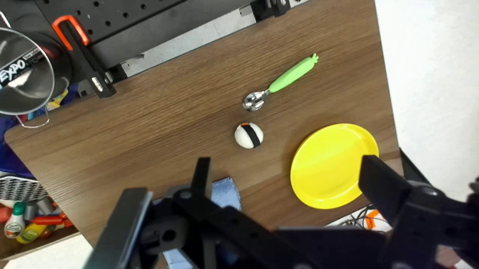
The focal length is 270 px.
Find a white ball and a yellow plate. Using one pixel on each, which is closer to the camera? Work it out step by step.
White ball: pixel (249, 135), depth: about 45.3 cm
Yellow plate: pixel (331, 164), depth: about 54.0 cm
Compare the depths: 45.3 < 54.0
Closer: white ball
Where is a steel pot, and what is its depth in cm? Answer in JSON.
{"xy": [33, 97], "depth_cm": 33.9}
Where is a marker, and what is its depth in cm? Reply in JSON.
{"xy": [18, 65], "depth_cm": 31.8}
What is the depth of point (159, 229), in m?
0.11
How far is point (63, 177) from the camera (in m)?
0.45
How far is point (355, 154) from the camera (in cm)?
54.1
